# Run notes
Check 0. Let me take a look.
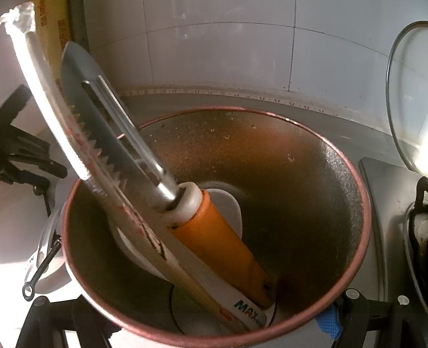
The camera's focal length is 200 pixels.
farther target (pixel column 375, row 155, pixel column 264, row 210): pixel column 375, row 155
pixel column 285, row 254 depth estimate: 12.8 cm
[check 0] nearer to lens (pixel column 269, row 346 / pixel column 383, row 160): pixel column 269, row 346
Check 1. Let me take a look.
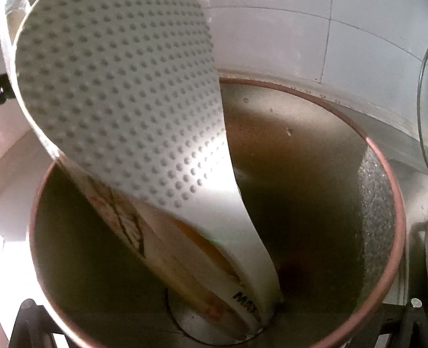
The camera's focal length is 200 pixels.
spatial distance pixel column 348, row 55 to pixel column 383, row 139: 14.2 cm
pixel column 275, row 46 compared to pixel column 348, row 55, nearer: pixel column 348, row 55
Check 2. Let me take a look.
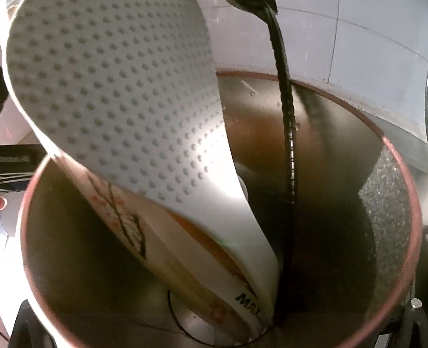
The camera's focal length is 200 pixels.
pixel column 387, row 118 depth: 23.9 cm
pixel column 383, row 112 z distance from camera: 24.3 cm
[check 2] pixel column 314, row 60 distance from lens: 27.1 cm
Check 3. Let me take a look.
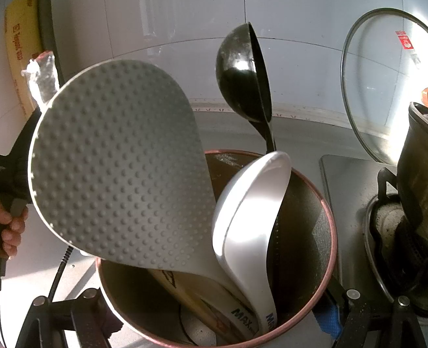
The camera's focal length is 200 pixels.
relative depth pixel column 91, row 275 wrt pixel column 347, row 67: -7.9 cm
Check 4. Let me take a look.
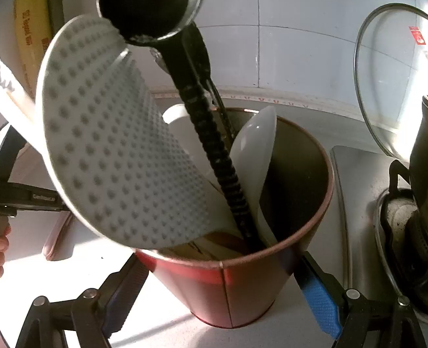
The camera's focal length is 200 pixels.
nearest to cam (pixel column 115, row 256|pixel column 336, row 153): pixel column 115, row 256
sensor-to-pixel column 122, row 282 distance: 7.9 cm
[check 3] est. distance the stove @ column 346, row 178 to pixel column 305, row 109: 16.1 cm
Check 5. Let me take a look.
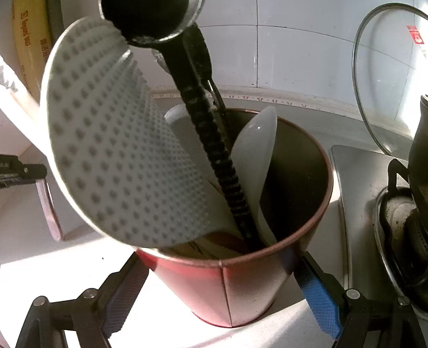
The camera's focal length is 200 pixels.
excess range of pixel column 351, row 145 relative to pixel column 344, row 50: 6.5 cm
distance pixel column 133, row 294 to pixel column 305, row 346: 14.8 cm
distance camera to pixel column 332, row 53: 25.3 cm
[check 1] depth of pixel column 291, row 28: 23.5 cm
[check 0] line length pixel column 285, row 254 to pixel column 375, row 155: 28.5 cm
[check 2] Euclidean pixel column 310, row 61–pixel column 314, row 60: 0.8 cm
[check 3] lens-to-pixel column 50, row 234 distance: 25.1 cm
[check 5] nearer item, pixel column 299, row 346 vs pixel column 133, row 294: pixel column 133, row 294
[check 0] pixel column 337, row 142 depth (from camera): 29.4 cm
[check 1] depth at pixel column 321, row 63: 24.8 cm
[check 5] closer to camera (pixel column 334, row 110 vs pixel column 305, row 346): pixel column 305, row 346
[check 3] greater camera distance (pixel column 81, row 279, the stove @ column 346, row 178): the stove @ column 346, row 178
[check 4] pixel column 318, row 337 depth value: 11.2 cm
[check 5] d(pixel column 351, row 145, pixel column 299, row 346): 33.0 cm
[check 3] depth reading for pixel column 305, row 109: 35.5 cm
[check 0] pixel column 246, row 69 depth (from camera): 32.8 cm
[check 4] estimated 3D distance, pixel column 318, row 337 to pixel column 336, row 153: 27.1 cm
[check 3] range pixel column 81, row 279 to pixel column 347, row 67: 53.5 cm
